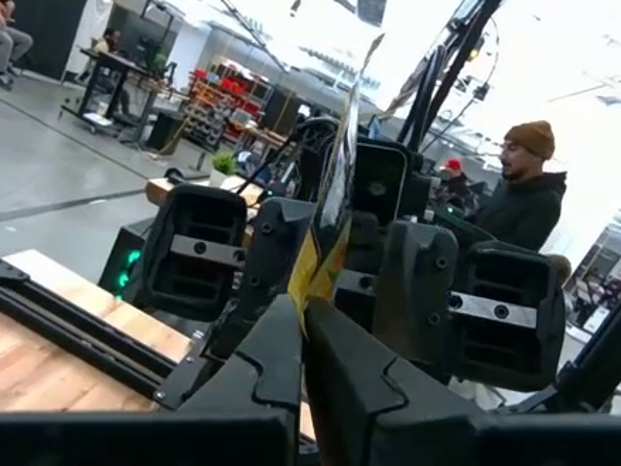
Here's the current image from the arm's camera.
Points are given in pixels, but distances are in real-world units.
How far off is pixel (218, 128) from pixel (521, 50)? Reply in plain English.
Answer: Estimated: 2.97 meters.
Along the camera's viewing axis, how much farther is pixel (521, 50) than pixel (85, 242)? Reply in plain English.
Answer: My estimate is 1.25 meters.
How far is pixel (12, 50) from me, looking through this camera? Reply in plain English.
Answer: About 4.42 meters.
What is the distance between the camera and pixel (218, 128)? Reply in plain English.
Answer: That's 5.01 meters.
